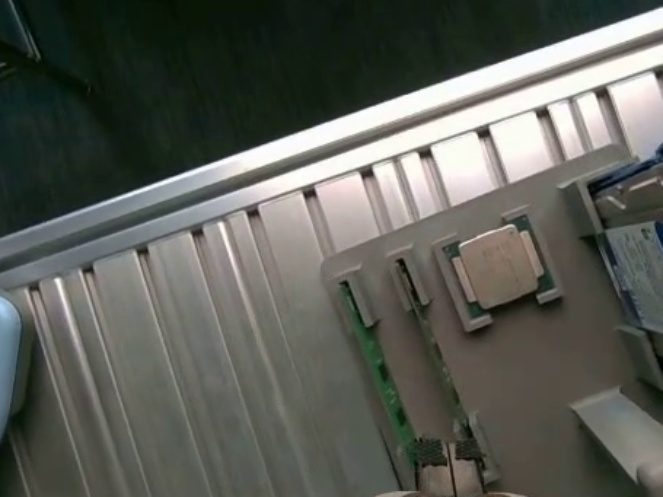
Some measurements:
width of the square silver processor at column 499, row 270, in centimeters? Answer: 4.8 cm
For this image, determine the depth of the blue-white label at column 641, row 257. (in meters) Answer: 0.283 m
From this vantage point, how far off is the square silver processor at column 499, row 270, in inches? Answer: 13.6 in
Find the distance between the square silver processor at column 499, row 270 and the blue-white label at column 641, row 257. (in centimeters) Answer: 8.9 cm
